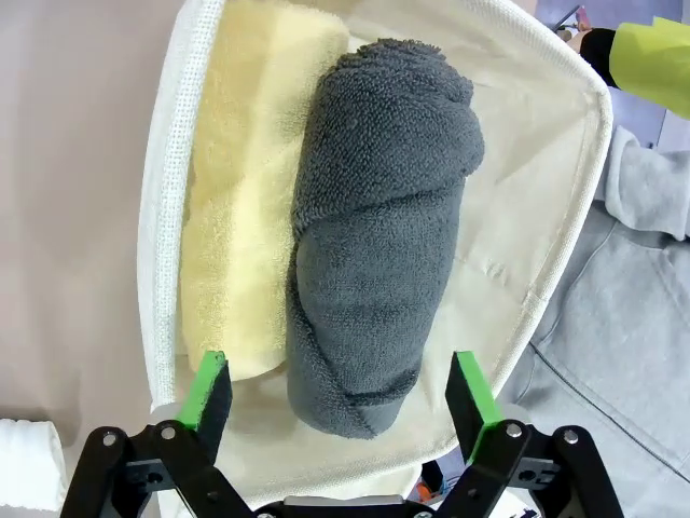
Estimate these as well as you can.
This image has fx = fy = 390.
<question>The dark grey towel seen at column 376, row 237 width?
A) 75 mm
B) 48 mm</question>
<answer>A</answer>
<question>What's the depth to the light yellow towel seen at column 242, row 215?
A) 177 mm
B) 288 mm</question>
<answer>A</answer>
